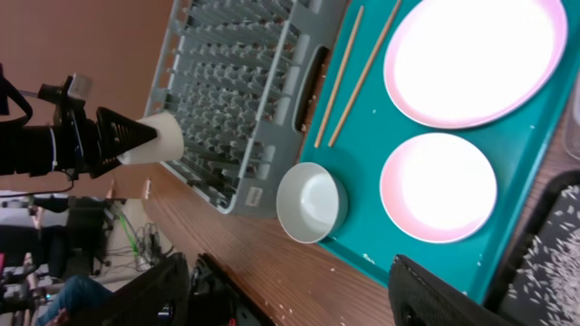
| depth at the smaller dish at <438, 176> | 351 millimetres. |
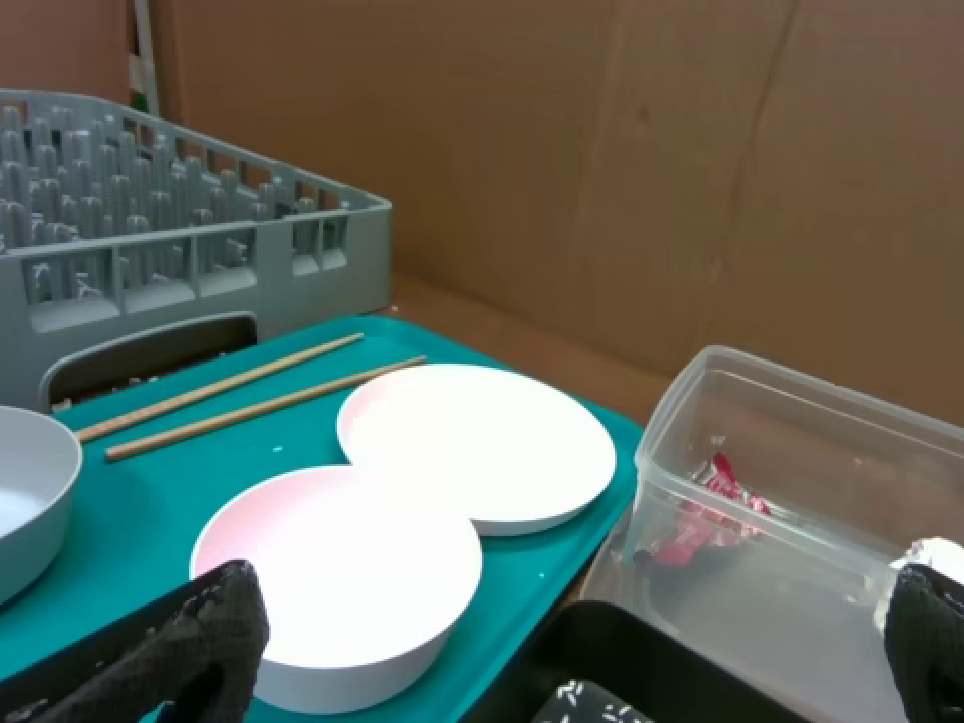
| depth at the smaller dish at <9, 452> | 319 millimetres. |
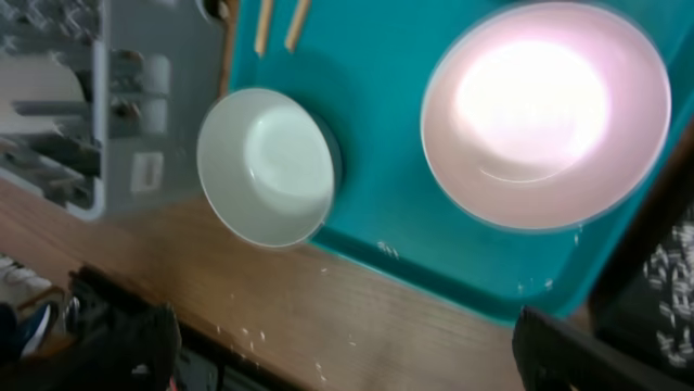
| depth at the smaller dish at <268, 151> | 309 millimetres. |
